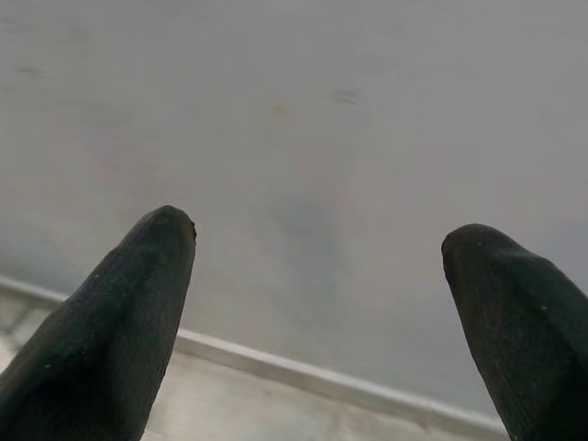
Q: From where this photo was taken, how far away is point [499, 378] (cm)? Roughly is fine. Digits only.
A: 7
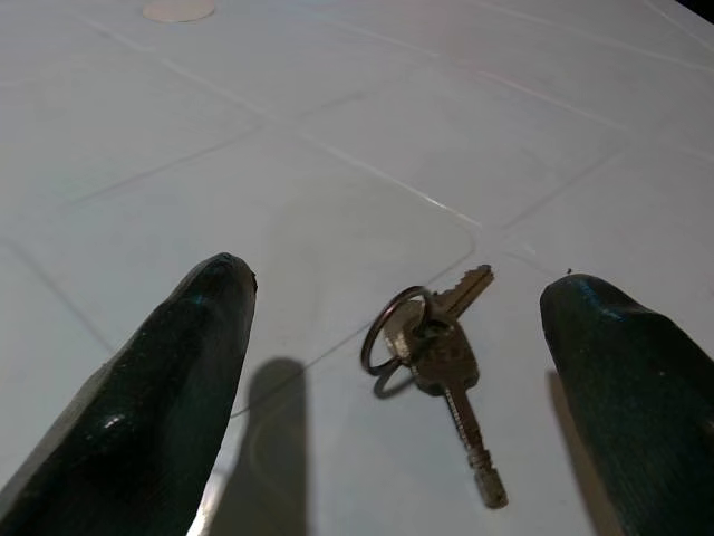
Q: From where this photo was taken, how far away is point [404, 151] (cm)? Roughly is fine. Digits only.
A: 19
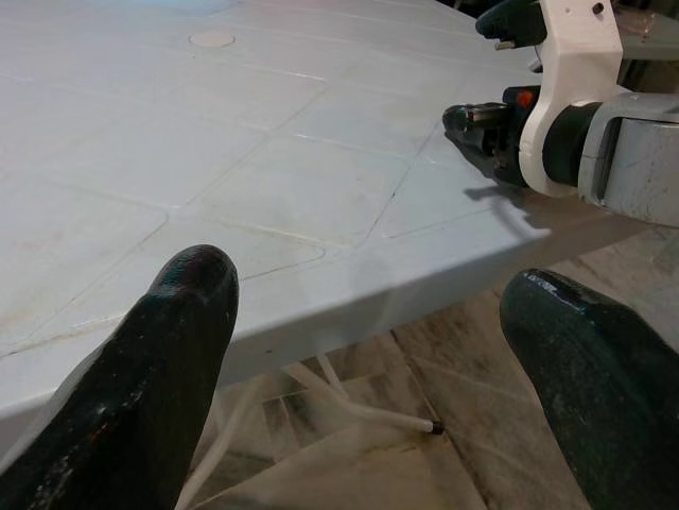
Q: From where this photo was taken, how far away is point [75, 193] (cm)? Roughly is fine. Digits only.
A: 26
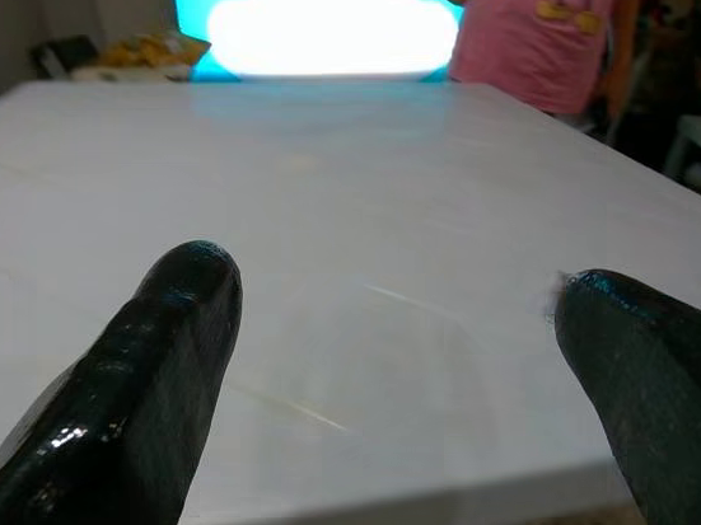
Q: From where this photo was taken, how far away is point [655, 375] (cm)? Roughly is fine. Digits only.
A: 7
